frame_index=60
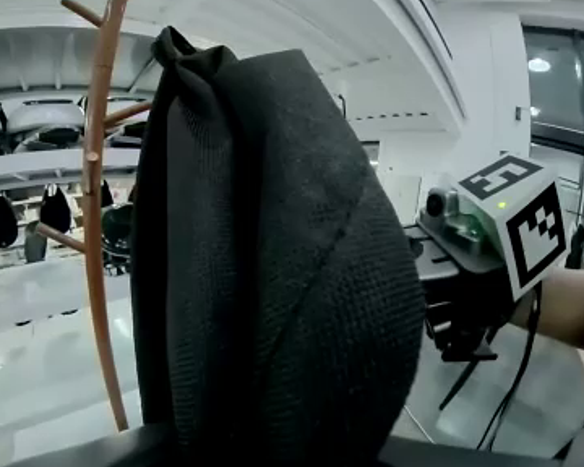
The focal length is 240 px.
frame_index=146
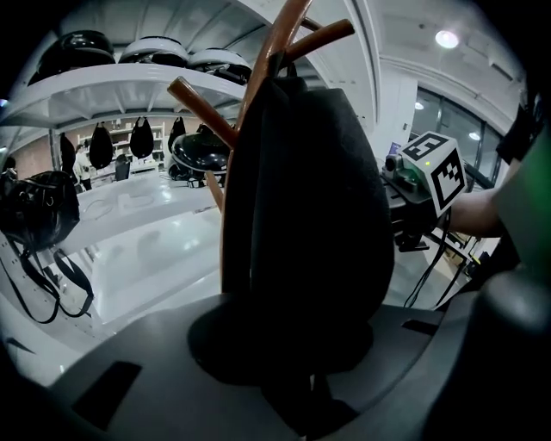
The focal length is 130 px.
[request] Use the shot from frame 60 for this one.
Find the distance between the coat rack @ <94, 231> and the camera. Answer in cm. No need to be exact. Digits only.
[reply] 34
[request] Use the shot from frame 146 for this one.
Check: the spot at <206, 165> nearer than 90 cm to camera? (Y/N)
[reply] Y.
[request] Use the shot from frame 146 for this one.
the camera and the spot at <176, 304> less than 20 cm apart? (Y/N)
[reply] N.
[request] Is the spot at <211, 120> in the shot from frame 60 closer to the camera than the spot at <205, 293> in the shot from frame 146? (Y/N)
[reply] Y.
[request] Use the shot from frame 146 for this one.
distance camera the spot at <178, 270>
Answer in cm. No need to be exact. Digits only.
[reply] 59
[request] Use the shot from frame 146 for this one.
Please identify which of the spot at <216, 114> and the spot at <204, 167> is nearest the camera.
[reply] spot at <216, 114>
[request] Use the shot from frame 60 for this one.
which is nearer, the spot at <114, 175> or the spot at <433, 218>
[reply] spot at <433, 218>
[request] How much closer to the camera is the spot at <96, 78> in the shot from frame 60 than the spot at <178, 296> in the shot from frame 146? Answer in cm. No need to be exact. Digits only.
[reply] 19
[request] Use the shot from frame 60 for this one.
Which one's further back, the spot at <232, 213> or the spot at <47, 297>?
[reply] spot at <47, 297>
